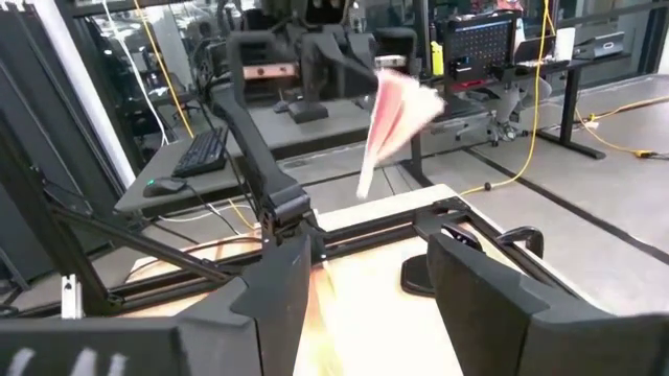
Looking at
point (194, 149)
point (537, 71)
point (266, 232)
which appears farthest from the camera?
point (537, 71)

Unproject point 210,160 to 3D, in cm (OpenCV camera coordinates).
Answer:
(-40.5, -8.6, 105.0)

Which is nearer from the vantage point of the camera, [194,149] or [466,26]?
[194,149]

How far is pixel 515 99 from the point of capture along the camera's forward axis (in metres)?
2.988

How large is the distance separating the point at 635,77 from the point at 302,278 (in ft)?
19.487

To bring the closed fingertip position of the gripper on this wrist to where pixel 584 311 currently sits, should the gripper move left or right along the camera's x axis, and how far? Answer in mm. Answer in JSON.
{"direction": "right", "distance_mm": 32}

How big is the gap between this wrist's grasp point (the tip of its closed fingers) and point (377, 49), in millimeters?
243

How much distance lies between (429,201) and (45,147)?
111.32 inches

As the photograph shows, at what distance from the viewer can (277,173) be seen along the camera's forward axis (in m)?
0.610

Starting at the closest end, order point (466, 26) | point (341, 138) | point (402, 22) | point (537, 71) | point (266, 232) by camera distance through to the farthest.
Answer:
point (266, 232)
point (341, 138)
point (466, 26)
point (537, 71)
point (402, 22)

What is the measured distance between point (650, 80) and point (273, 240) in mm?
5602

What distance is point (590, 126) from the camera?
3.259m

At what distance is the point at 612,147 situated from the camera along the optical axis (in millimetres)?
2803

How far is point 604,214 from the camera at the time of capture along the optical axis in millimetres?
2026

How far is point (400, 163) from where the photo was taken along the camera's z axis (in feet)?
10.326

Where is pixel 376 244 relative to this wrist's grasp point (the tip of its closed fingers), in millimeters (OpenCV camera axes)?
(61, 96, 580)

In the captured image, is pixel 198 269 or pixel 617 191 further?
pixel 617 191

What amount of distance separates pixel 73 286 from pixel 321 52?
57.9cm

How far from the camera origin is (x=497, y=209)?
7.391 feet

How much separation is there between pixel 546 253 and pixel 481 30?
1.402 meters

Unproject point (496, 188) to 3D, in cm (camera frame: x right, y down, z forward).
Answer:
(113.6, 0.3, 249.8)

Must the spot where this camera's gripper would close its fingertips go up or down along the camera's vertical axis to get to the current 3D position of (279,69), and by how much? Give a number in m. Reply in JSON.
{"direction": "up", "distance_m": 0.117}

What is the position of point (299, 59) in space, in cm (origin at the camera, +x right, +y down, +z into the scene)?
(-3.6, -10.9, 28.8)

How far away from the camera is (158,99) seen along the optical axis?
3306 millimetres

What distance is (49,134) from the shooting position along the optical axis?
96.11 inches

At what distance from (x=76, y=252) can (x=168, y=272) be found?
17.6 centimetres
